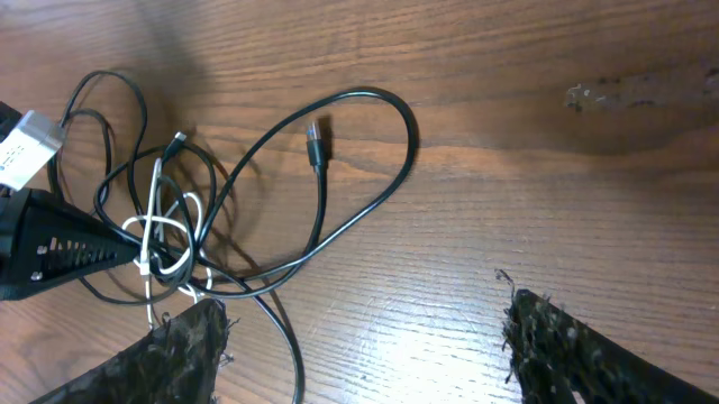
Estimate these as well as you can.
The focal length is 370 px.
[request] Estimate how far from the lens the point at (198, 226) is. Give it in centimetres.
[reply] 31.2 cm from the camera.
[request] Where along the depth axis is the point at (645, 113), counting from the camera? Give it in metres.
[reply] Somewhere near 0.176 m.
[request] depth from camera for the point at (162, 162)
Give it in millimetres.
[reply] I'd estimate 330 mm.
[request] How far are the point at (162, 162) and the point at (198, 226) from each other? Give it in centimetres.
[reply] Around 7.2 cm, point to point.
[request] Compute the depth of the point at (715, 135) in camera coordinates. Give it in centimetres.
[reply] Roughly 16.4 cm from the viewpoint.
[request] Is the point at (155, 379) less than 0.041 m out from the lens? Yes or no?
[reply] No
